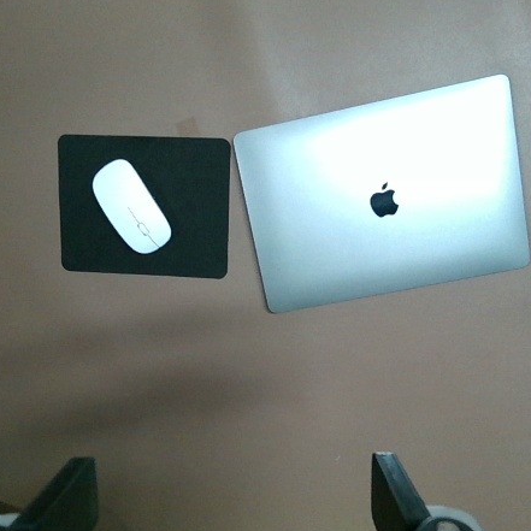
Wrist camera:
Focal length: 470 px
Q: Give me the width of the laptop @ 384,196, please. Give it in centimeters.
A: About 21.0 centimeters, judging by the image.
